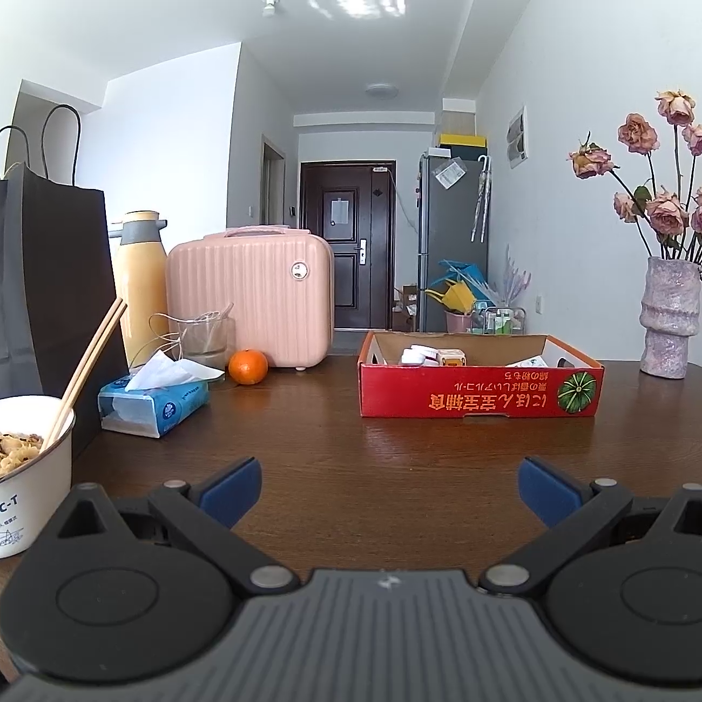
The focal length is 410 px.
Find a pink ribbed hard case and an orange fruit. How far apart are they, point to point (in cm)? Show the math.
Pink ribbed hard case: pixel (274, 274), depth ~ 64.2 cm
Orange fruit: pixel (247, 366), depth ~ 60.3 cm
Gap across the image ~ 15.6 cm
Depth gap = 64.2 - 60.3 = 3.9 cm
Total distance = sqrt(gap across the image**2 + depth gap**2) = sqrt(15.6**2 + 3.9**2) = 16.1 cm
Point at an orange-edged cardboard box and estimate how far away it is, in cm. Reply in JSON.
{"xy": [484, 386], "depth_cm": 49.3}
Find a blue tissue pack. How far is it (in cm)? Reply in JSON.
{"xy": [151, 413], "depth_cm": 40.5}
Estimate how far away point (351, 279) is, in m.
4.861
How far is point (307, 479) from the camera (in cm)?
36.0
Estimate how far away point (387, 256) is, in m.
4.791
